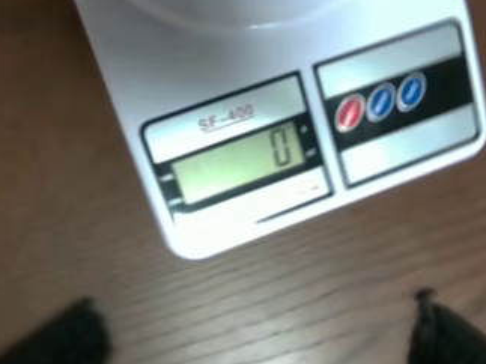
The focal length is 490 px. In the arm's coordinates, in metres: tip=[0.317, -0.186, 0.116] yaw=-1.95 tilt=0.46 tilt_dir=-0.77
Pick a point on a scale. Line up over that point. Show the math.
Scale: pixel (285, 50)
Going straight down, the gripper lands at: (210, 230)
Gap right in the image ≈ 0.028 m
Gap up in the image ≈ 0.073 m
Image right, in the arm's axes = (cos(yaw), sin(yaw)) = (cos(-1.95), sin(-1.95)) = (-0.370, -0.929)
Image up, in the arm's axes = (-sin(yaw), cos(yaw)) = (0.929, -0.370)
Move = gap right × image right + gap up × image up = 0.028 × (-0.370, -0.929) + 0.073 × (0.929, -0.370) = (0.057, -0.053) m
Target = tip + move = (0.317, -0.186) + (0.057, -0.053) = (0.374, -0.239) m
Length of the move = √(0.057² + (-0.053)²) = 0.078 m
Lined up already (within 0.02 m)? 0.078 ≥ 0.02, so no
